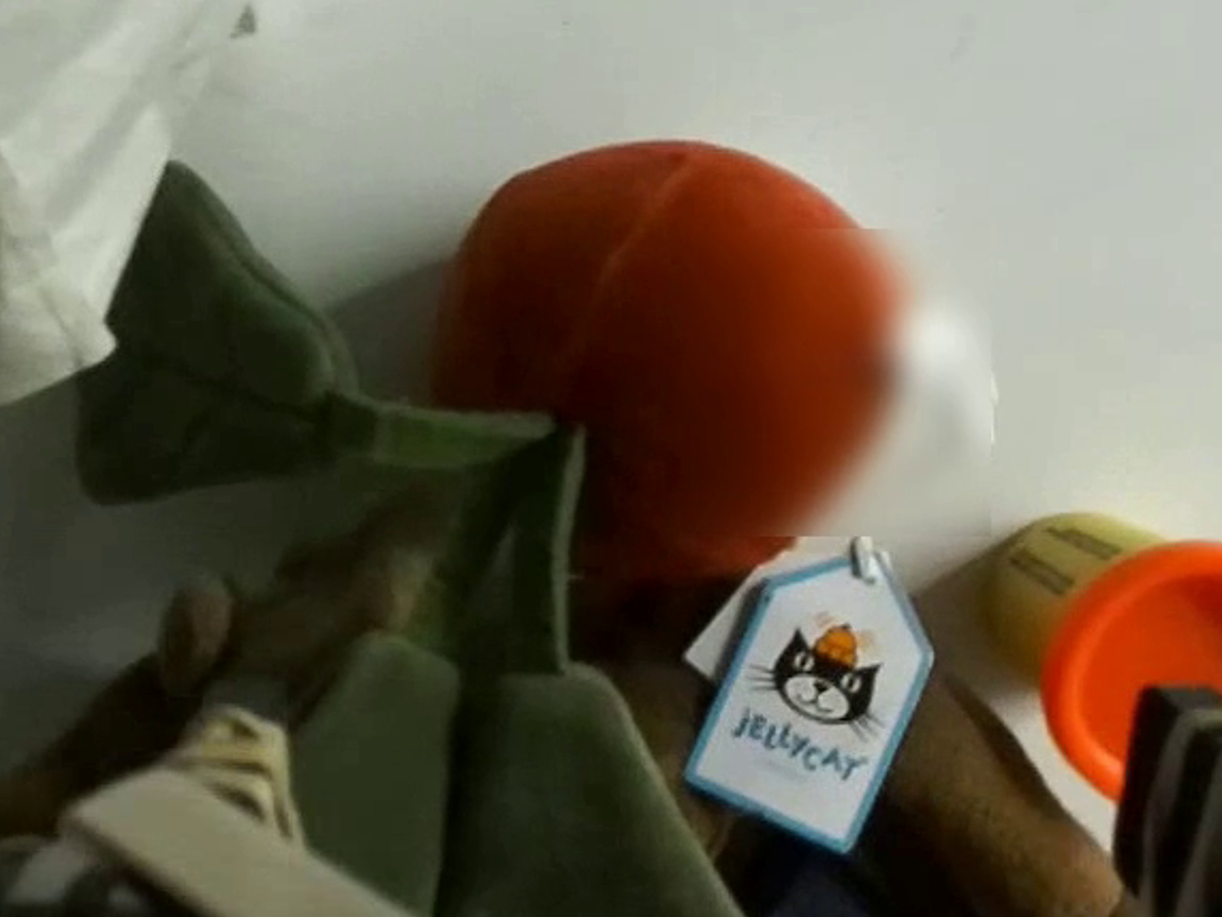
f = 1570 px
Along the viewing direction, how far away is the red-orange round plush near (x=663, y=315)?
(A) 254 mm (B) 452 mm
A
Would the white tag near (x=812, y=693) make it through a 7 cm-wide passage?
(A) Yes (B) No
A
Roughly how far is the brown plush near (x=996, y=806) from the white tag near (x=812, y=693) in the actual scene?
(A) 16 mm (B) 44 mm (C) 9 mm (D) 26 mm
B
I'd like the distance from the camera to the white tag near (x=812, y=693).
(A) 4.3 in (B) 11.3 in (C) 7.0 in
B
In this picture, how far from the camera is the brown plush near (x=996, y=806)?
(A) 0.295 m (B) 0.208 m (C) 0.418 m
A
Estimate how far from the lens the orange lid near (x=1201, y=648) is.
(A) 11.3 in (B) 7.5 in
A
